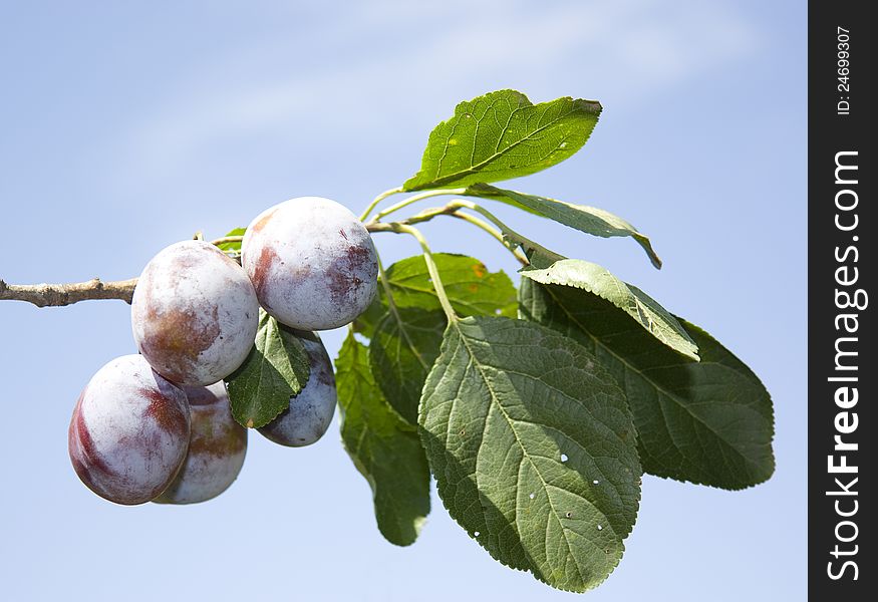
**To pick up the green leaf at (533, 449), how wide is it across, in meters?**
0.063

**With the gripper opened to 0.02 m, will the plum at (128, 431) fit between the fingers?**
Nope

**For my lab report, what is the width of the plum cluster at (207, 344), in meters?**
0.069

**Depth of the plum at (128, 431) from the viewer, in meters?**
0.393

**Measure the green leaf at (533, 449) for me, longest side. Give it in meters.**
0.090

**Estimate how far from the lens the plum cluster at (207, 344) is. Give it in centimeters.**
38.2

